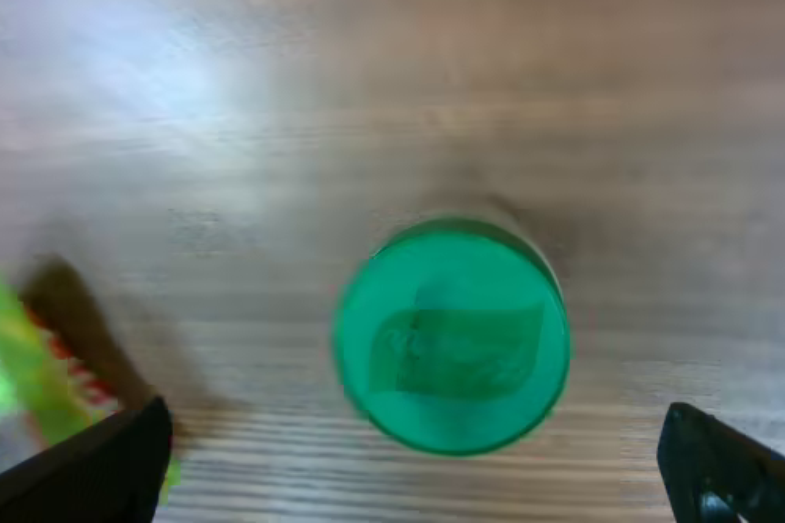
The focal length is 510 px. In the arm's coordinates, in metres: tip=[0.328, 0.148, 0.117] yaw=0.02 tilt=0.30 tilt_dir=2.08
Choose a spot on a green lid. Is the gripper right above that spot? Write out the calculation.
Green lid: pixel (452, 327)
Spot straight below the gripper: (437, 344)
Offset right in the picture ≈ 0.004 m
Offset up in the picture ≈ 0.005 m
Picture right, in the arm's axes = (cos(yaw), sin(yaw)) = (cos(0.02), sin(0.02)) = (1.000, 0.020)
Picture up, in the arm's axes = (-sin(yaw), cos(yaw)) = (-0.020, 1.000)
Move = offset right · picture right + offset up · picture up = 0.004 · (1.000, 0.020) + 0.005 · (-0.020, 1.000) = (0.004, 0.005) m
Goal = tip + move = (0.328, 0.148) + (0.004, 0.005) = (0.332, 0.153) m
Distance to move = √(0.004² + 0.005²) = 0.006 m
Lined up (within 0.02 m)? 0.006 < 0.02, so yes
